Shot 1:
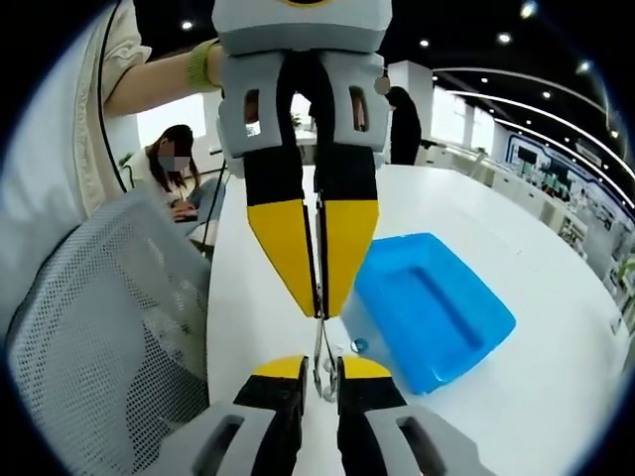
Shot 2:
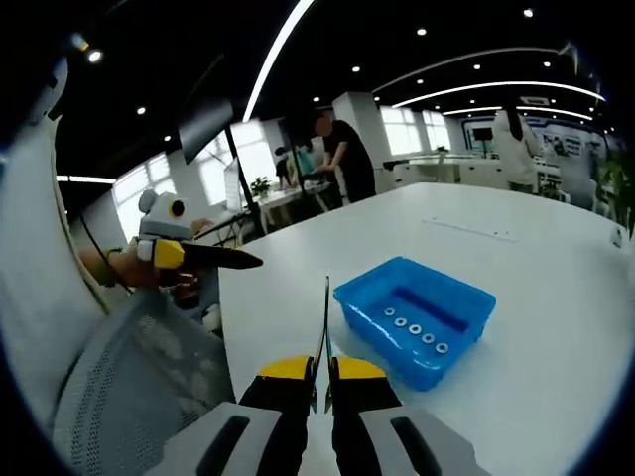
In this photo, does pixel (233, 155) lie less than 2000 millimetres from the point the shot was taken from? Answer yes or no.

Yes.

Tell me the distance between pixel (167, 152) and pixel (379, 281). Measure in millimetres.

4842 millimetres.

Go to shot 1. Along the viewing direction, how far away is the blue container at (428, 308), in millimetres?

214 millimetres.

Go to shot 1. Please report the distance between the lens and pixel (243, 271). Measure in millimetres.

268 millimetres.

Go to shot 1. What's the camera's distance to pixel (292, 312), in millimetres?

217 millimetres.

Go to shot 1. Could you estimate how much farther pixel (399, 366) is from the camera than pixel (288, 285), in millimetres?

84 millimetres.

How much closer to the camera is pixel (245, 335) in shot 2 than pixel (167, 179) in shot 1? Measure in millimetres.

525 millimetres.

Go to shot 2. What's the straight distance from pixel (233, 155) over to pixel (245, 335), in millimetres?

895 millimetres.

